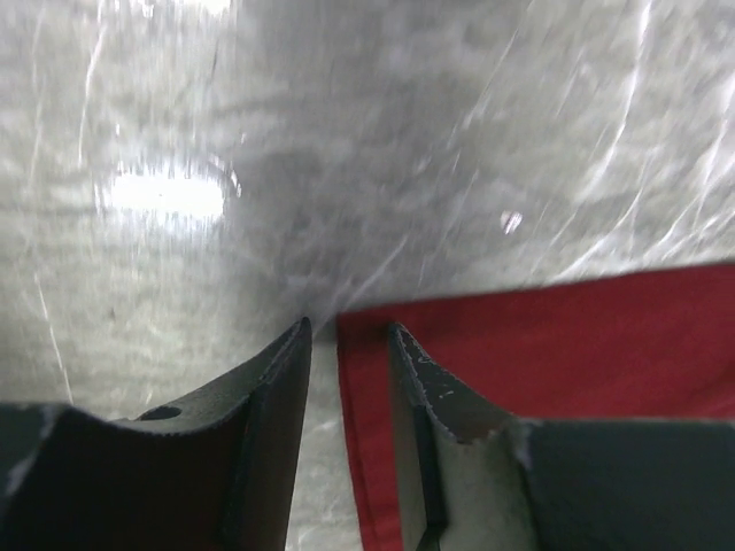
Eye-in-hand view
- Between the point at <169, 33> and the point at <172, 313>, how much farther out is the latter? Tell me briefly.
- 3.8 cm more distance.
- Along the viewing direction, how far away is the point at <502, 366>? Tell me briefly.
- 17.1 cm from the camera.
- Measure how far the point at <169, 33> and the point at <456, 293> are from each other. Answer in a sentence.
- That's roughly 11.0 cm.
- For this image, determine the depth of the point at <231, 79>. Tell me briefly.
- Approximately 11.0 cm.
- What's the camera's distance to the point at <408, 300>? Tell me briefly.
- 15.1 cm, roughly.
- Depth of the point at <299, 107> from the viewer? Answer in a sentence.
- I'd say 11.6 cm.
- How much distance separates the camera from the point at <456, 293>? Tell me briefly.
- Looks like 15.2 cm.
